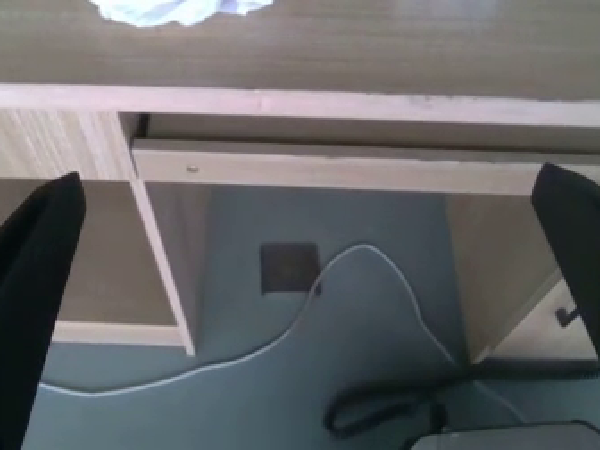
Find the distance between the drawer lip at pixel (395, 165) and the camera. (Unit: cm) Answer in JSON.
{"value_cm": 57.4}

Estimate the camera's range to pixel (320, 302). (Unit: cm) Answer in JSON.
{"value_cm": 116.0}

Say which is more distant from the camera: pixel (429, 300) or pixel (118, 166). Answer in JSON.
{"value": "pixel (429, 300)"}

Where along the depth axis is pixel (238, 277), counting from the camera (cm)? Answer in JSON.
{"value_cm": 117.7}

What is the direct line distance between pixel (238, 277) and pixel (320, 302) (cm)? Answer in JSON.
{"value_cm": 16.7}

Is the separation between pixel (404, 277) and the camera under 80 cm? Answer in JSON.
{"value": false}

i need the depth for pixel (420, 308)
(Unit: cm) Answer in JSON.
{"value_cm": 116.9}

